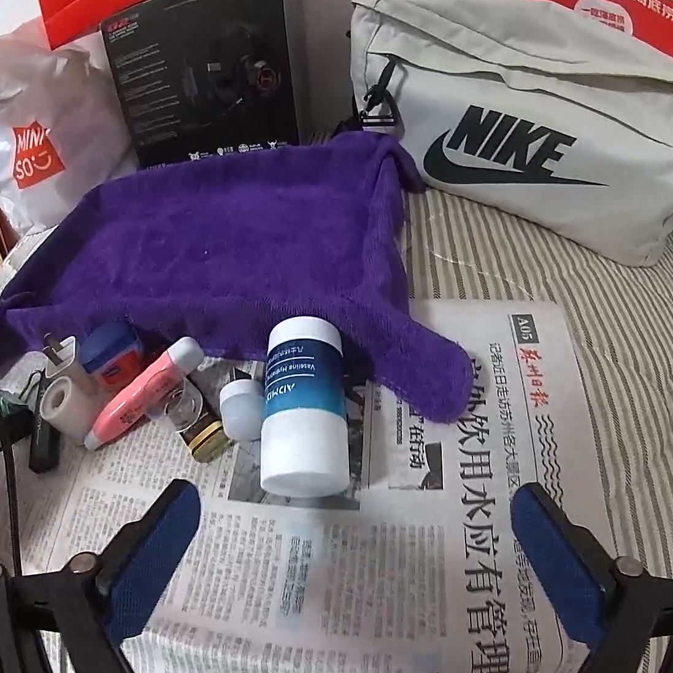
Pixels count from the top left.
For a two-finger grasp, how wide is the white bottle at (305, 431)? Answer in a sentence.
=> The white bottle at (305, 431) measures 0.032 meters across.
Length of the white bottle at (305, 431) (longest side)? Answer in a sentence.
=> In the real world, the longest dimension of the white bottle at (305, 431) is about 0.079 meters.
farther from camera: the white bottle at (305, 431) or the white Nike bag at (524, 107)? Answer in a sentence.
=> When the white bottle at (305, 431) and the white Nike bag at (524, 107) are compared by camera distance, the farther is the white Nike bag.
